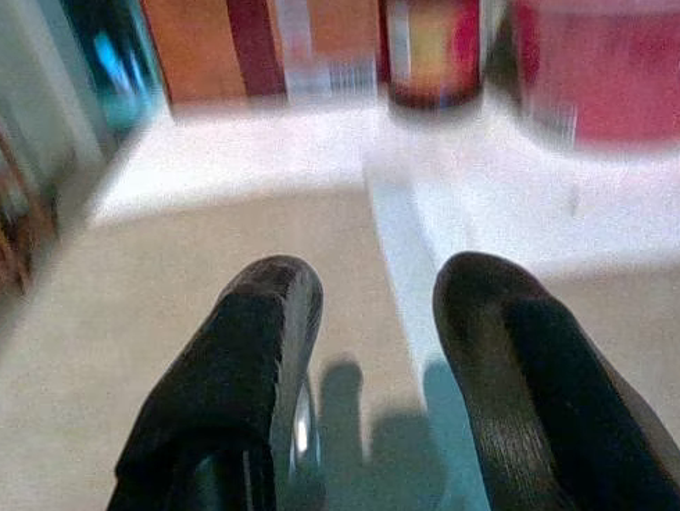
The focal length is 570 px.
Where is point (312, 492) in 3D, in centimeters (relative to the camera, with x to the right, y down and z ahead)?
(-0.8, 7.1, 17.2)

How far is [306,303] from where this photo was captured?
98 millimetres

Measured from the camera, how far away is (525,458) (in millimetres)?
68

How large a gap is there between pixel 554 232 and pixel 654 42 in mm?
98

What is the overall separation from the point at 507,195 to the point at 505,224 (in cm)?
2.5

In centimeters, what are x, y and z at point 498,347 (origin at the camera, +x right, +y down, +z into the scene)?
(2.1, 1.2, 7.5)

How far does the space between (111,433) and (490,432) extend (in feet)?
0.520

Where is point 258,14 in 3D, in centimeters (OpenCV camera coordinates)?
(-5.2, -15.5, 35.4)

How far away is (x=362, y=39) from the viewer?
36.2cm

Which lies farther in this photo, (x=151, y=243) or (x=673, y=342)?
(x=151, y=243)

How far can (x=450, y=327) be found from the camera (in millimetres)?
102

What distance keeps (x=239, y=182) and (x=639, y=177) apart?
0.690ft

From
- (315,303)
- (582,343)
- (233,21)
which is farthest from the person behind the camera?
(233,21)

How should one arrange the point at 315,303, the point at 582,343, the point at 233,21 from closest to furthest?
the point at 582,343 < the point at 315,303 < the point at 233,21

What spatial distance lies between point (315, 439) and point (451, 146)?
0.654ft

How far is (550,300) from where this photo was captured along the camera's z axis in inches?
3.12

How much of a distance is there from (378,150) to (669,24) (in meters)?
0.157

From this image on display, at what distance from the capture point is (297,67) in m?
0.378

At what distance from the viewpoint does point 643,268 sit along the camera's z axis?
0.224 m

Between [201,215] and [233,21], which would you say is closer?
[201,215]

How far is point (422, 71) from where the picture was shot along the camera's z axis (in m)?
0.330

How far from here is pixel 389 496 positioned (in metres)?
0.168

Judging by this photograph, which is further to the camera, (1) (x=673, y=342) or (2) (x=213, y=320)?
(1) (x=673, y=342)
